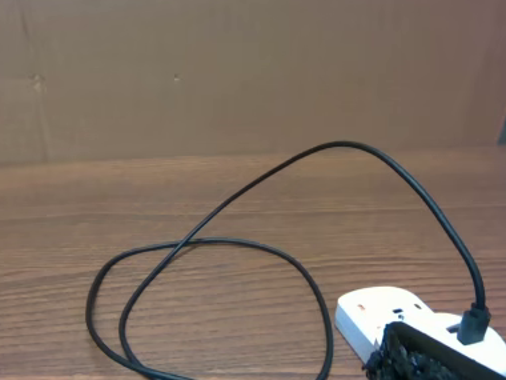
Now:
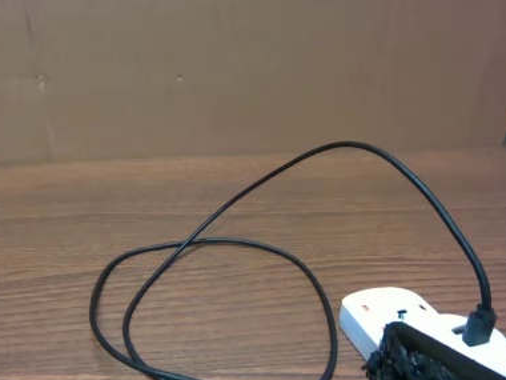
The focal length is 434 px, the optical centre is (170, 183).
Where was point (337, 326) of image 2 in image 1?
[333, 325]
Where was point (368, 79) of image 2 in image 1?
[363, 79]
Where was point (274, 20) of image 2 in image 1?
[270, 20]
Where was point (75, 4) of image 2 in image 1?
[71, 5]
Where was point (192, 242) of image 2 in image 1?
[188, 242]
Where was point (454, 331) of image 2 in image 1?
[449, 329]
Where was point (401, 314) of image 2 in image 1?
[398, 313]
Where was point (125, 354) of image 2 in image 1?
[121, 354]
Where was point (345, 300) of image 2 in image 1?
[341, 300]
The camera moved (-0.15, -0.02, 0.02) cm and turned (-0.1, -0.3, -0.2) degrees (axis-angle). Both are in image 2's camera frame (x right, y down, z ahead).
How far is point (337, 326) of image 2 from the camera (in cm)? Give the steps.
In image 1: (333, 325)
Lens distortion: small
Without the rotation = (333, 325) rotated by (0.1, 0.3, 0.2) degrees = (335, 325)
Parallax in x = 335 - 337 = -2 px, too small to triangulate
Depth by eye ≈ 33.9 cm
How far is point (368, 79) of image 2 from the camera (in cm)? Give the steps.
In image 1: (363, 79)
Lens distortion: small
Without the rotation = (363, 79) rotated by (0.1, 0.3, 0.2) degrees = (366, 79)
Parallax in x = 366 - 368 = -2 px, too small to triangulate
Depth by eye ≈ 59.9 cm
